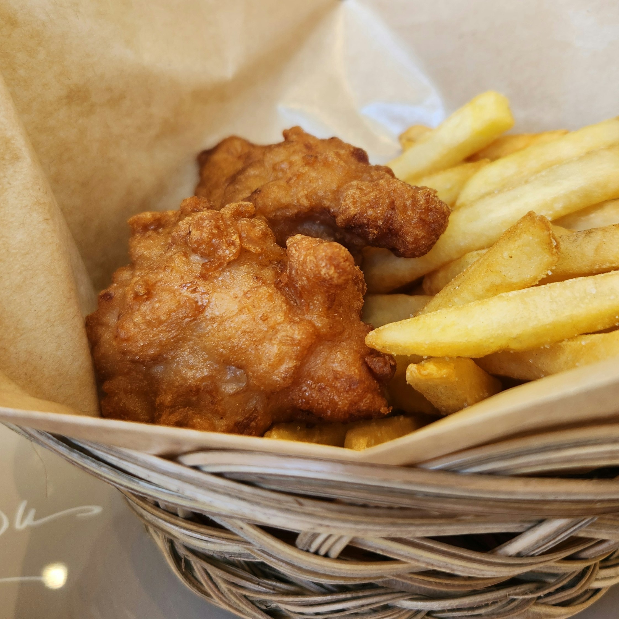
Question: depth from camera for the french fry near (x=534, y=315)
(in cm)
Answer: Approximately 20.1 cm

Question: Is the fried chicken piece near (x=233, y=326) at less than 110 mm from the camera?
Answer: No

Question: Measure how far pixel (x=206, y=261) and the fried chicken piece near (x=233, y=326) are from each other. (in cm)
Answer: Approximately 1.6 cm

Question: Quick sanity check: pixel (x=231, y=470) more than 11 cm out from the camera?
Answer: Yes

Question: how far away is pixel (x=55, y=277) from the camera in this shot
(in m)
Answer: Approximately 0.218 m

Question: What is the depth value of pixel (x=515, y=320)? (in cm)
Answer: Approximately 20.1 cm

